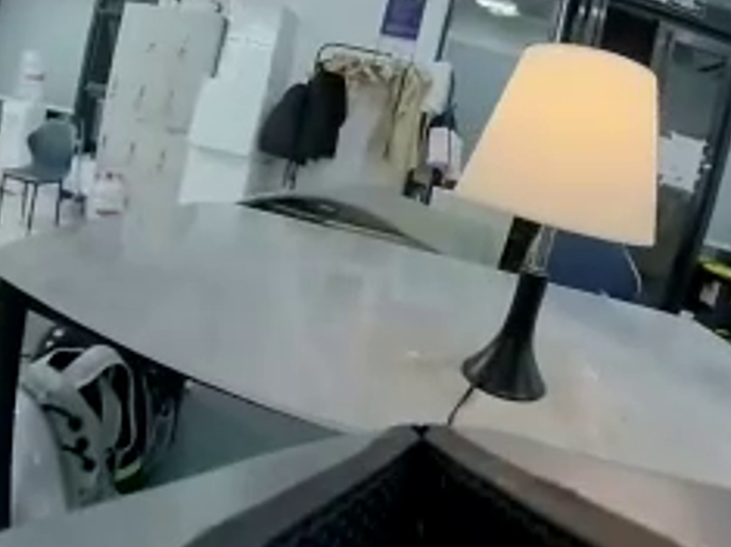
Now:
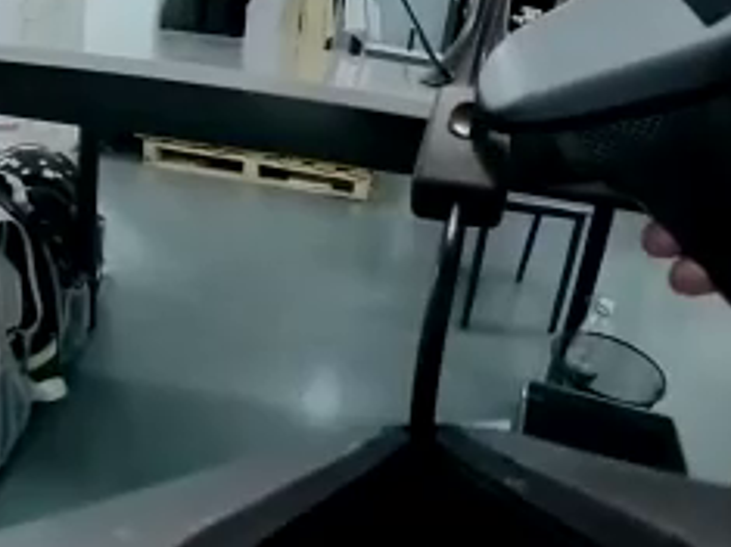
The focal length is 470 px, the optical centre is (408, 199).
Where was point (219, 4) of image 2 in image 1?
[314, 125]
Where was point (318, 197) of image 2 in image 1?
hidden
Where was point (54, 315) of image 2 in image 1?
[143, 437]
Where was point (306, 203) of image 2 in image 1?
hidden
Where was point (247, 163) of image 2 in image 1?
hidden
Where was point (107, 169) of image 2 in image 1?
hidden
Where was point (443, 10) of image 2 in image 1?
hidden
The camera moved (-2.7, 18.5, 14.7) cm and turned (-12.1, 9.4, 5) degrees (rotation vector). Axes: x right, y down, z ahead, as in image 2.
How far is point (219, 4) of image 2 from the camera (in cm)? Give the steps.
Match in image 1: (314, 125)
Lens distortion: too large to triangulate
Depth ~ 283.2 cm
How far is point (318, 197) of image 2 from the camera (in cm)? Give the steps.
Match in image 1: hidden, so can't triangulate
Depth ~ 227.4 cm
